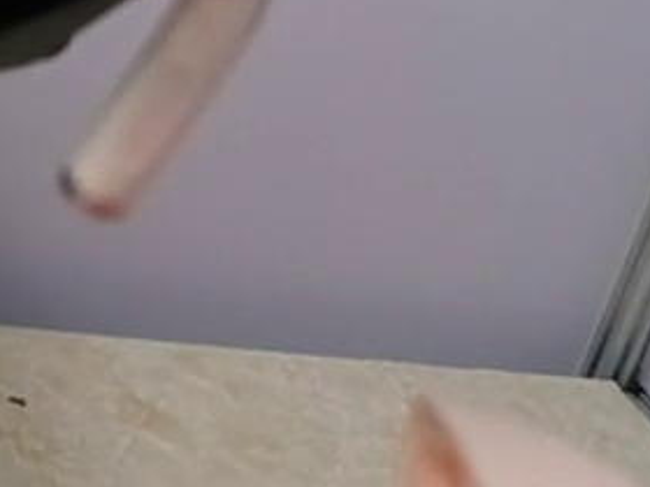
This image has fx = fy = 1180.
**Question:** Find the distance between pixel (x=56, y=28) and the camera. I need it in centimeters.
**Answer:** It's roughly 12.1 centimeters from the lens.

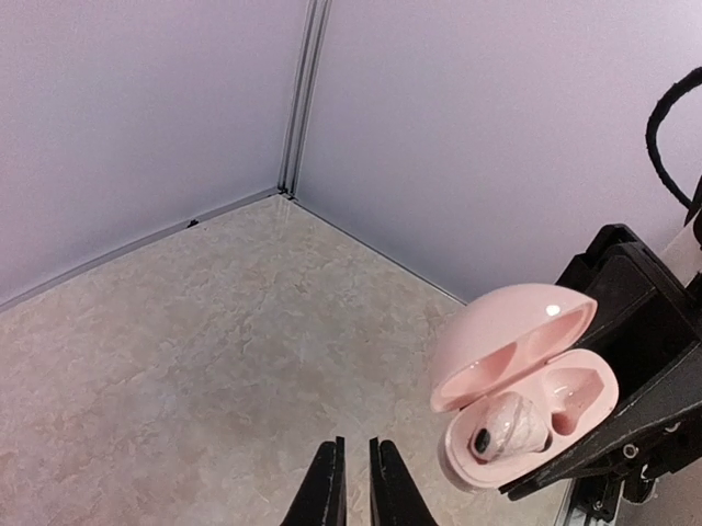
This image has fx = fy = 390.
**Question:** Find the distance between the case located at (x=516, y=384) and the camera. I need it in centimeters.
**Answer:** It's roughly 8.0 centimeters from the lens.

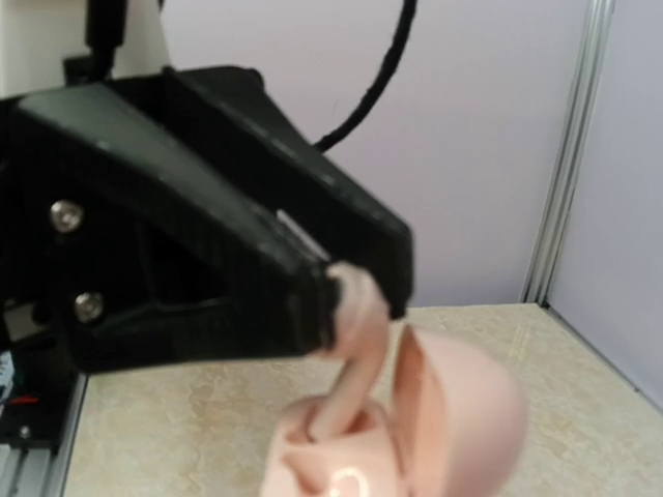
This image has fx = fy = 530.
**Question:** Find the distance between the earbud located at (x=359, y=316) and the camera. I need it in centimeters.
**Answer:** It's roughly 7.8 centimeters from the lens.

